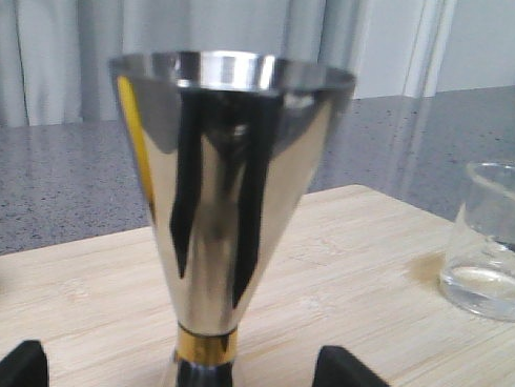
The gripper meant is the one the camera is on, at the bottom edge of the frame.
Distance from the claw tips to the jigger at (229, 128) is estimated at 0.060 meters.
